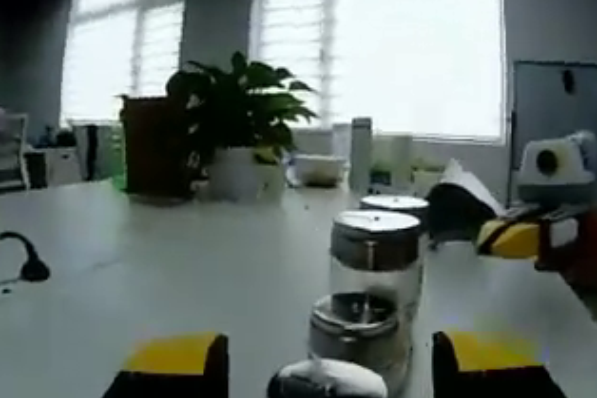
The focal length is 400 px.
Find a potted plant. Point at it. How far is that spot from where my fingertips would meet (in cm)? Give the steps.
Where the fingertips would meet: pixel (327, 314), depth: about 12.4 cm
Potted plant: pixel (242, 107), depth: about 97.8 cm
Forward = object depth - fingertip depth = 97.8 - 12.4 = 85.4 cm
Right of the fingertips: about -22.9 cm
Down from the fingertips: about -18.1 cm
Total distance = sqrt(forward^2 + right^2 + down^2) = sqrt(85.4^2 + (-22.9)^2 + (-18.1)^2) = 90.3 cm
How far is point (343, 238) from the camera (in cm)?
23.7
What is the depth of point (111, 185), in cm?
107.7
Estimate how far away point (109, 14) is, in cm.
327.4
